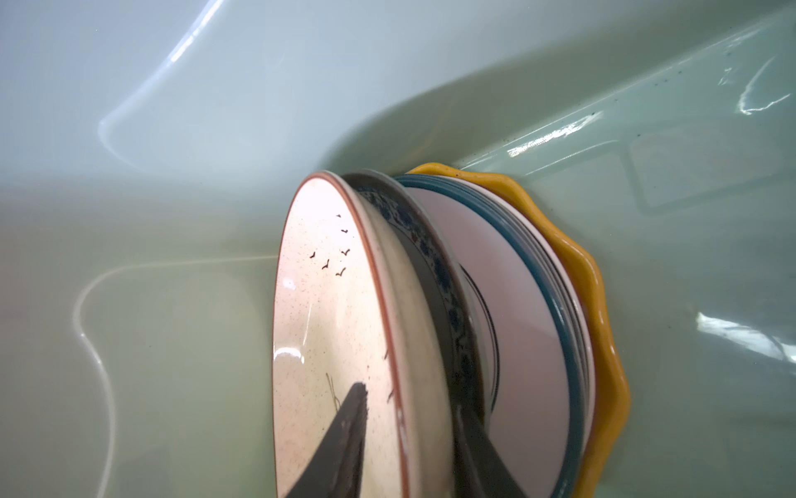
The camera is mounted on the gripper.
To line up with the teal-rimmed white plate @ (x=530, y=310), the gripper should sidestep right.
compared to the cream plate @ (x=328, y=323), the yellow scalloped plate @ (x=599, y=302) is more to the right in this shot.
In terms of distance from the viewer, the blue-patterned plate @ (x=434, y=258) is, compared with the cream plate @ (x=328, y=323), closer.
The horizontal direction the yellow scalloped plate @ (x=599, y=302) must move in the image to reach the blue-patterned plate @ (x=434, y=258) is left.
